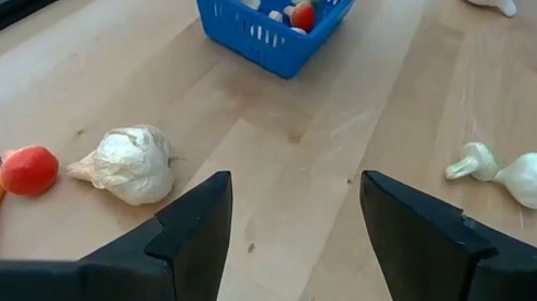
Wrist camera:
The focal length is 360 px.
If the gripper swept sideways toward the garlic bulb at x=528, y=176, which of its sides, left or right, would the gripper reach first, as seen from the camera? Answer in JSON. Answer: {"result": "left"}
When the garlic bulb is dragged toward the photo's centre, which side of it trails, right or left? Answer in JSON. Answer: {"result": "right"}
